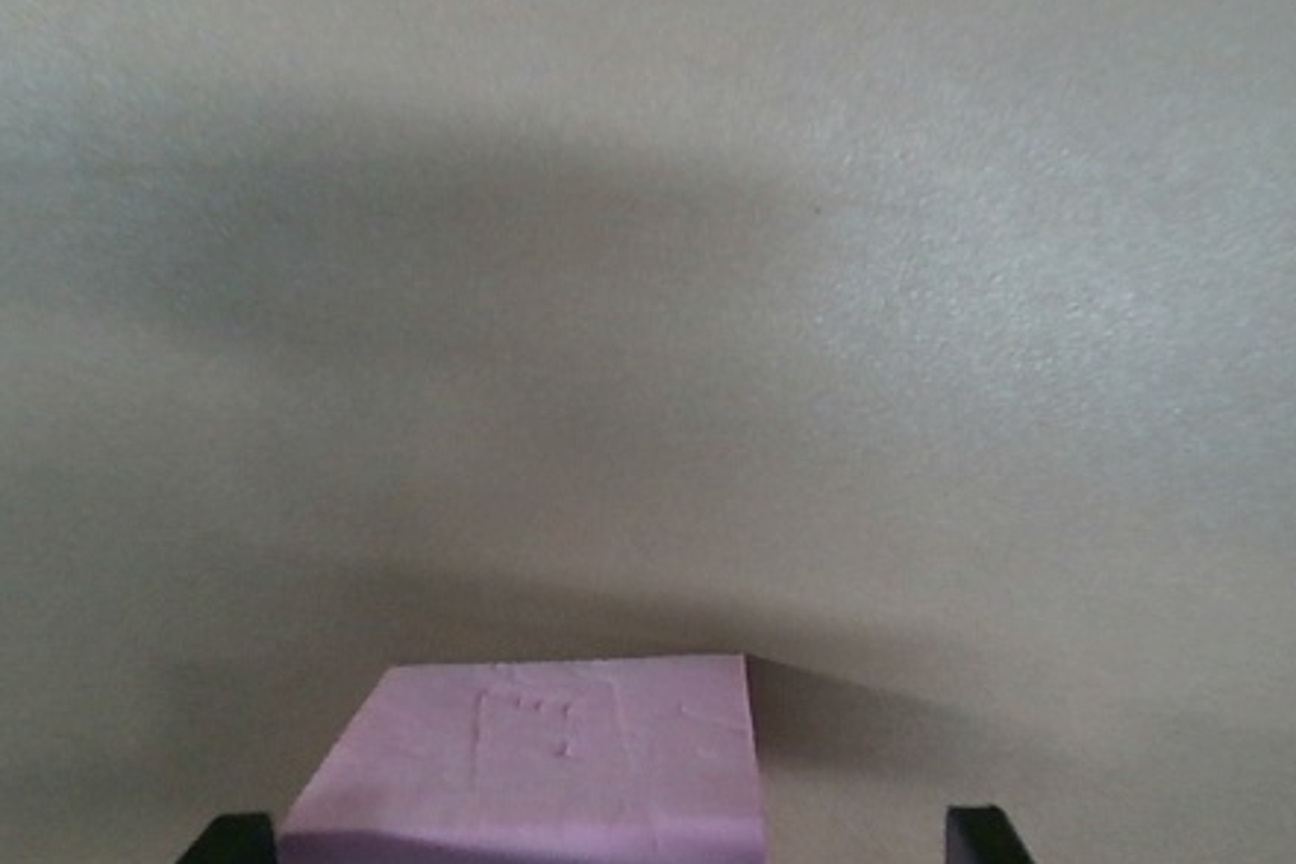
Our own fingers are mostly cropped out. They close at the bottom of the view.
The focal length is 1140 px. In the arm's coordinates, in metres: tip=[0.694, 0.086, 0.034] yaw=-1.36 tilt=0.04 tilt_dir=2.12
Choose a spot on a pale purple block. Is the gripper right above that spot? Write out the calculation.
Pale purple block: at (521, 844)
Spot straight below the gripper: (614, 824)
Error right in the picture ≈ -0.010 m
Error up in the picture ≈ 0.008 m
Picture right, in the arm's axes = (cos(yaw), sin(yaw)) = (cos(-1.36), sin(-1.36)) = (0.209, -0.978)
Picture up, in the arm's axes = (-sin(yaw), cos(yaw)) = (0.978, 0.209)
Move = error right × picture right + error up × picture up = -0.010 × (0.209, -0.978) + 0.008 × (0.978, 0.209) = (0.006, 0.011) m
Goal = tip + move = (0.694, 0.086) + (0.006, 0.011) = (0.700, 0.097) m
Distance to move = √(0.006² + 0.011²) = 0.013 m
Lined up (within 0.02 m)? 0.013 < 0.02, so yes
